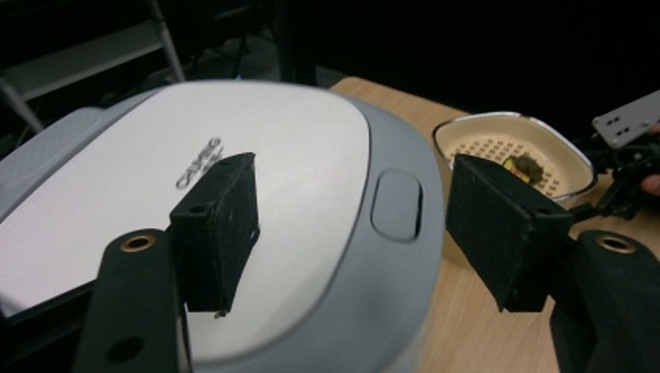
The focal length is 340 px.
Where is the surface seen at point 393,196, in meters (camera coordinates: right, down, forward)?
(0.029, 0.005, 0.149)

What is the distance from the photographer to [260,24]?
2279 millimetres

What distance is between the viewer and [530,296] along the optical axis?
77 millimetres

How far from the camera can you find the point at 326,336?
108mm

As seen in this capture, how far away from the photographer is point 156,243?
0.234 ft

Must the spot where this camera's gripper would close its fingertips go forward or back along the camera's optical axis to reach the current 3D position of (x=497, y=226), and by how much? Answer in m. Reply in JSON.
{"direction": "back", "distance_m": 0.030}

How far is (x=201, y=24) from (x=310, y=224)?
242.4 centimetres

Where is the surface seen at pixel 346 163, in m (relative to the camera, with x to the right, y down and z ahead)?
(0.009, -0.011, 0.165)

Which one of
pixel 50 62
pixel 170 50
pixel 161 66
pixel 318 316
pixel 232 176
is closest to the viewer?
pixel 232 176

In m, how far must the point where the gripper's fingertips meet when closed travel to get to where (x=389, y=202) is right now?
0.038

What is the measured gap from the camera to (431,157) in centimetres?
17.3

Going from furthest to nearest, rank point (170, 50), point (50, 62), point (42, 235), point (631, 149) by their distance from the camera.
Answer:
point (170, 50), point (50, 62), point (631, 149), point (42, 235)

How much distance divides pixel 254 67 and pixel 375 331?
7.443 ft

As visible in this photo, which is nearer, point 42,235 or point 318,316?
point 318,316

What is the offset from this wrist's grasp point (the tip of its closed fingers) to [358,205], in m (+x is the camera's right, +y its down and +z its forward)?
(0.003, 0.002, 0.035)

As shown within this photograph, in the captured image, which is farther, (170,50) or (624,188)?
(170,50)

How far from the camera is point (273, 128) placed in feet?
0.616

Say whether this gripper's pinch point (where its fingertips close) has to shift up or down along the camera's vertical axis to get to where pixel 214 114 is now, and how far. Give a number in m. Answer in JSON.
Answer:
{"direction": "up", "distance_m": 0.049}

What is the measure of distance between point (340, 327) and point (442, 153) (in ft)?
0.919

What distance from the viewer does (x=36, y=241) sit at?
0.441 ft

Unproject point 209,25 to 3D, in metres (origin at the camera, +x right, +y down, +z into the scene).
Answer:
(-0.783, -1.056, 2.203)

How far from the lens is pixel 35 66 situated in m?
1.524

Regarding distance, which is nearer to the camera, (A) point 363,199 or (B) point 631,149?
(A) point 363,199

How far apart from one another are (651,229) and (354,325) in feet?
1.723

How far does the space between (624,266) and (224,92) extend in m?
0.207

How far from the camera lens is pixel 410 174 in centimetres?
16.1
